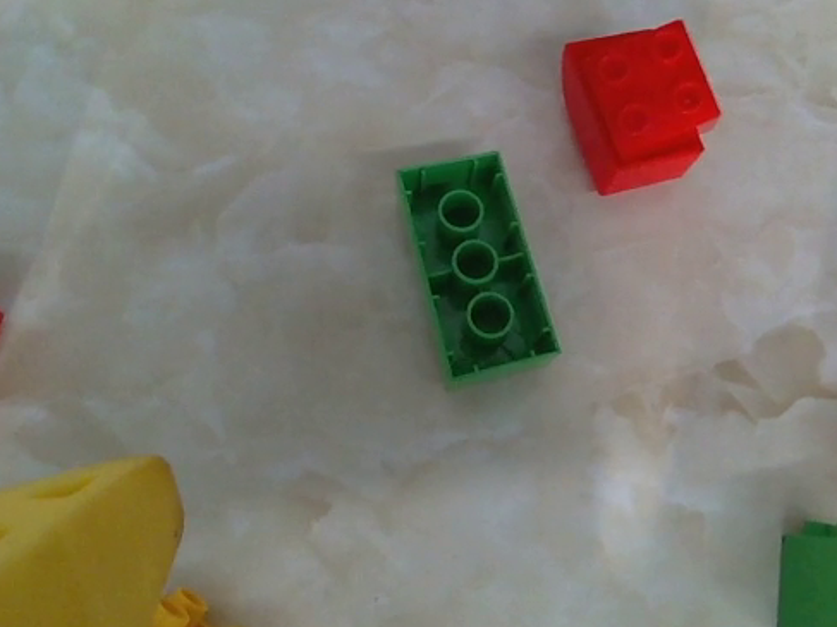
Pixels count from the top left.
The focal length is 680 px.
If the red brick at 641,103 were pushed directly away from the centre of the photo, which way would it move in the image, left or right?
right
Trimming the picture from its left side, which would disappear sooner: the green brick at 475,267 or the red brick at 641,103?
the green brick
